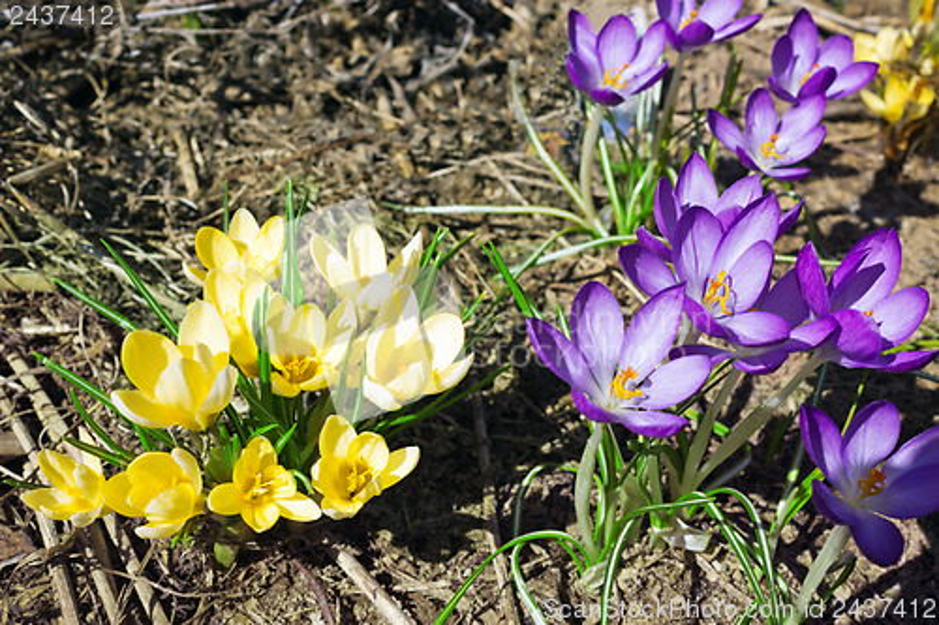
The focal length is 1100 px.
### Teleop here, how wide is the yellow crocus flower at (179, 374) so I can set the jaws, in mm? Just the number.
42

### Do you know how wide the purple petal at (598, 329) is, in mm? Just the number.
17

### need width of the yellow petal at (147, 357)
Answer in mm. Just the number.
16

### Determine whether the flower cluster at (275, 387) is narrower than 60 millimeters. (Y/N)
N

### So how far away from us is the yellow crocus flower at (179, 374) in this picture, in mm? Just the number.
341

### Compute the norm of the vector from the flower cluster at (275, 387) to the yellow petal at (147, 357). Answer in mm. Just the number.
43

